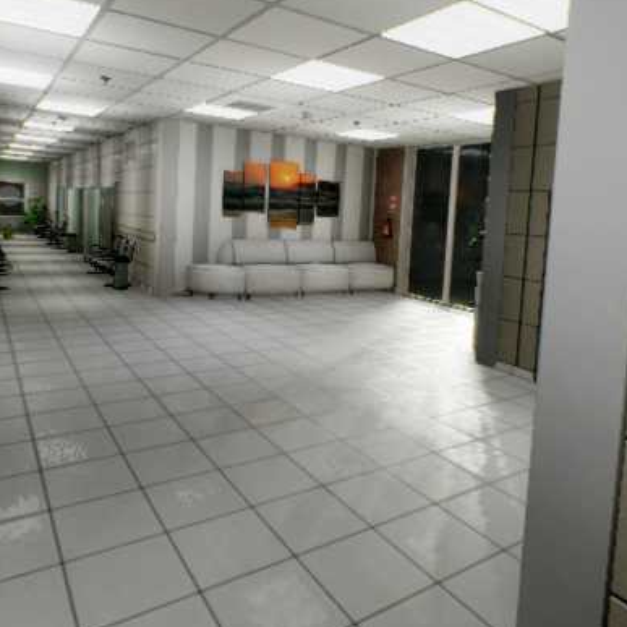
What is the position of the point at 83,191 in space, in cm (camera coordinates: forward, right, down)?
(1622, -730, -393)

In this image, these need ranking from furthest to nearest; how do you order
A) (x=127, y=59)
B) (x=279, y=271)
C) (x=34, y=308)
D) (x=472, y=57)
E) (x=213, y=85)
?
(x=279, y=271) > (x=34, y=308) > (x=213, y=85) > (x=127, y=59) > (x=472, y=57)

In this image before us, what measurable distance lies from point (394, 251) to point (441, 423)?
24.4 ft

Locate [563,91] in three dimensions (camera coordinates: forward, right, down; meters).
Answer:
(1.64, 0.84, -0.75)

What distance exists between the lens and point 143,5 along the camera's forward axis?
383 cm

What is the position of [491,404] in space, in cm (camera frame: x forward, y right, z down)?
(510, 171, 83)

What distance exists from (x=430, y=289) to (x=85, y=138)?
31.0 ft

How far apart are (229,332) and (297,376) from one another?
2.03m

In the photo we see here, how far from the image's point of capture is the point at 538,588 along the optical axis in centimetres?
193

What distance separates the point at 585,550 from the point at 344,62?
470 cm

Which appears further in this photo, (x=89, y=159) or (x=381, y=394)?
(x=89, y=159)

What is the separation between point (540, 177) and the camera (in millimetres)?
5516

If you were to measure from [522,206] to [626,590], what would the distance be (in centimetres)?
476

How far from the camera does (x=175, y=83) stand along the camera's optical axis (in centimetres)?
636

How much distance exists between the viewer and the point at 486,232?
6.15 metres

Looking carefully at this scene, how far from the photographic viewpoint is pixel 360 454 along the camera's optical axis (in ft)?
12.9

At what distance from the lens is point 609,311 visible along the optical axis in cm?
160

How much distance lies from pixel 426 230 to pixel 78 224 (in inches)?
450

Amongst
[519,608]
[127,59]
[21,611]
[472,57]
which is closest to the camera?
[519,608]

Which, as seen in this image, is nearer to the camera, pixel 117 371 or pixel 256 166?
pixel 117 371

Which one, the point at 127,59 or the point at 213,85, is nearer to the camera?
the point at 127,59

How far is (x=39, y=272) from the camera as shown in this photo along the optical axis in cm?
1197

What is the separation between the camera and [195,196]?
31.9 ft
